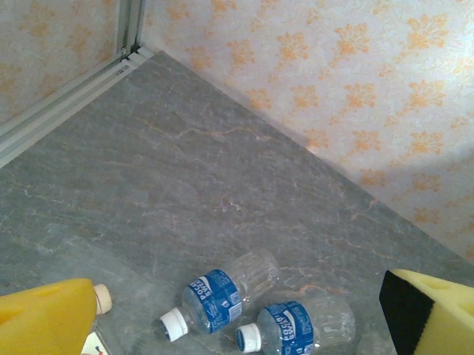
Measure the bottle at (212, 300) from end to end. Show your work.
Physical size ≈ 15.9 cm
Endpoints: (165, 332), (275, 259)
Apparent size = sqrt((275 - 165)^2 + (332 - 259)^2) = 132 px
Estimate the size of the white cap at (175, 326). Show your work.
Physical size ≈ 3.0 cm
Endpoints: (168, 312), (180, 336)
Apparent size = sqrt((180 - 168)^2 + (336 - 312)^2) = 27 px
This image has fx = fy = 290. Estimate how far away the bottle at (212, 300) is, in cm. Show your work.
Depth = focal length * physical size / apparent size = 290 * 15.9 / 132 = 34.9 cm
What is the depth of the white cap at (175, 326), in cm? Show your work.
Depth = focal length * physical size / apparent size = 290 * 3.0 / 27 = 32.2 cm
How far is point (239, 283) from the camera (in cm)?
35.6
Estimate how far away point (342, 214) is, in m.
0.57
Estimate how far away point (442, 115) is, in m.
0.46
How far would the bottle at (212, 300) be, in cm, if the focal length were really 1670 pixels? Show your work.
Depth = focal length * physical size / apparent size = 1670 * 15.9 / 132 = 201.2 cm
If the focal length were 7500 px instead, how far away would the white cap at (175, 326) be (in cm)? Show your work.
Depth = focal length * physical size / apparent size = 7500 * 3.0 / 27 = 833.3 cm
